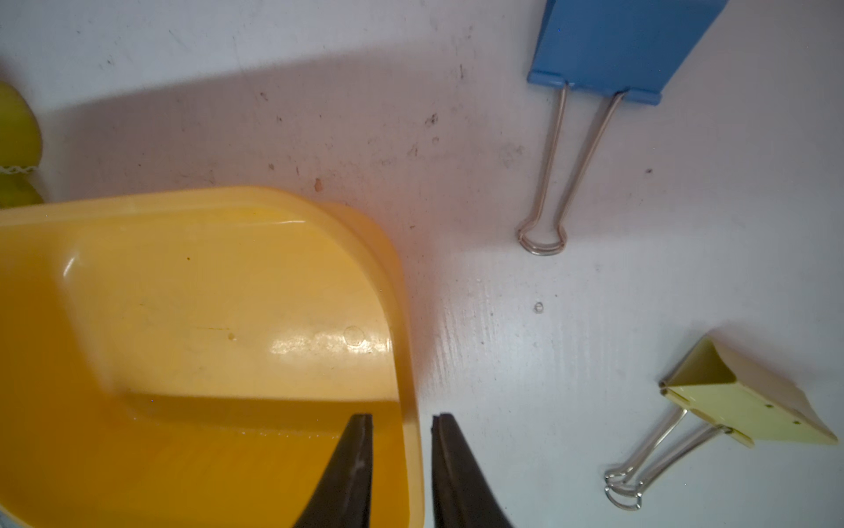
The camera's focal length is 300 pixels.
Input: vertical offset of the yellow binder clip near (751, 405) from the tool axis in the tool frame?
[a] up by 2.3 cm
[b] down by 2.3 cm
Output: b
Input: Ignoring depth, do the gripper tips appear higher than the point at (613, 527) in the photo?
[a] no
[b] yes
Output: b
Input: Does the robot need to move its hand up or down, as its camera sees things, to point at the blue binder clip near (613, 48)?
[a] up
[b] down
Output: a
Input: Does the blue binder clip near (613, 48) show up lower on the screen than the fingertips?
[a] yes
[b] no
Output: b
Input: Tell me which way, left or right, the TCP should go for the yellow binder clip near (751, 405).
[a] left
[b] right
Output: b
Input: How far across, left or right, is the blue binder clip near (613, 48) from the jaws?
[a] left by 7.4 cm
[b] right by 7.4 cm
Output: b
